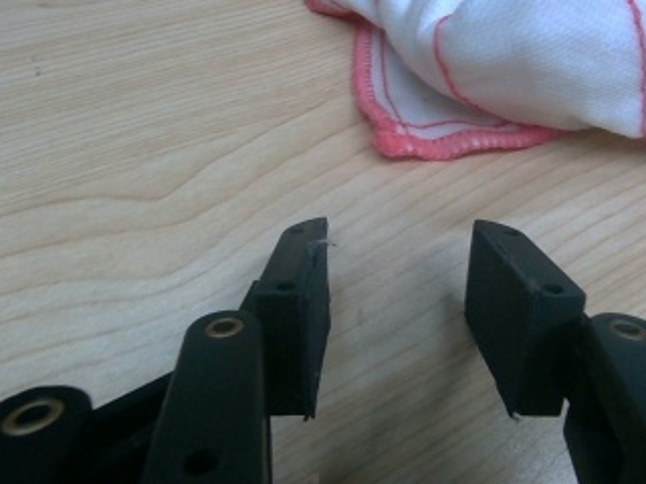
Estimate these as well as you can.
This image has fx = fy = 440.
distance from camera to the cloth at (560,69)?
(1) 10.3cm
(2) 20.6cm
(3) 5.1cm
1
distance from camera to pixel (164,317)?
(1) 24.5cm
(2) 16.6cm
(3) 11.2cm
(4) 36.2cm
3
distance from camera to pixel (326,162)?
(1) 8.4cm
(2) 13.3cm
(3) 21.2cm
2
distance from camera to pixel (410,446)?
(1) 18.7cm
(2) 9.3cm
2
